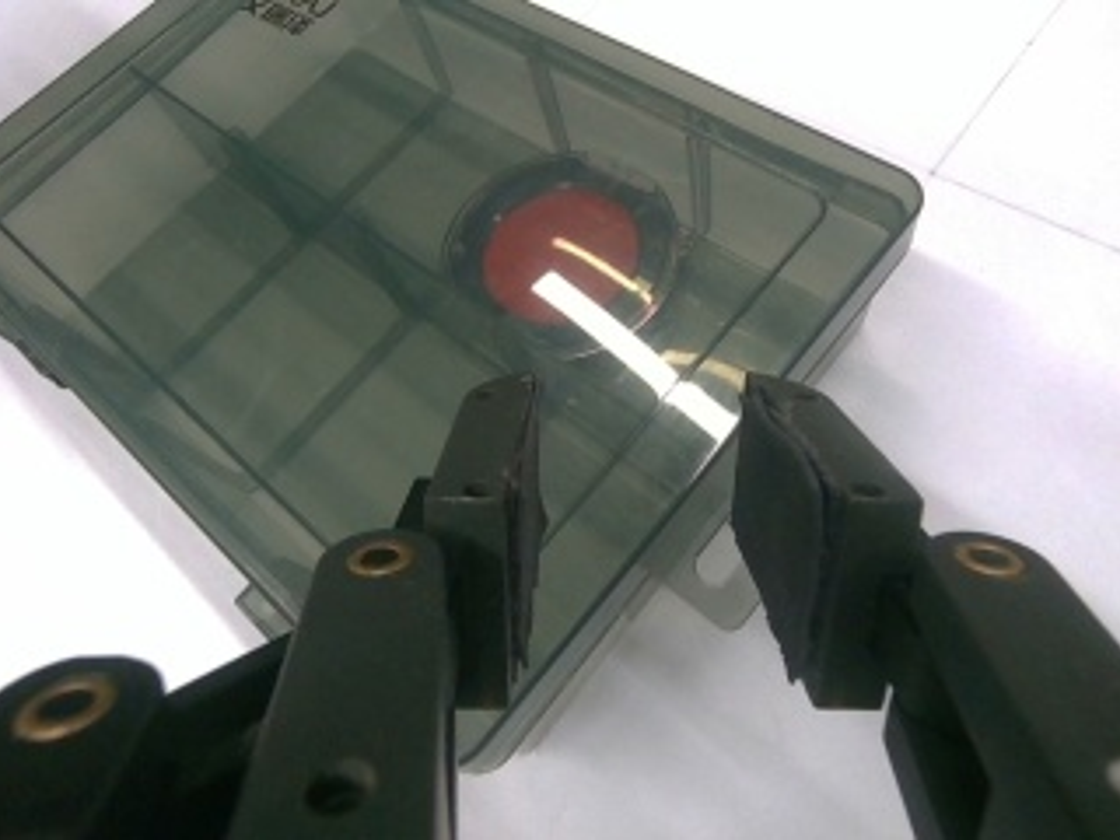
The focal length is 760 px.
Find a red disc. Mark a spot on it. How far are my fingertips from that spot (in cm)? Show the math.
Where the fingertips would meet: pixel (639, 464), depth ≈ 11.2 cm
Red disc: pixel (568, 236), depth ≈ 19.4 cm
Forward = object depth − fingertip depth = 19.4 − 11.2 = 8.2 cm
Right of the fingertips ≈ -1.2 cm
Down from the fingertips ≈ -5.3 cm
Distance = √(forward² + right² + down²) = √(8.2² + (-1.2)² + (-5.3)²) = 9.8 cm
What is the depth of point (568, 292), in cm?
18.9
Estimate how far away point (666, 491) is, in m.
0.12
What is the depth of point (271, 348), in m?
0.21
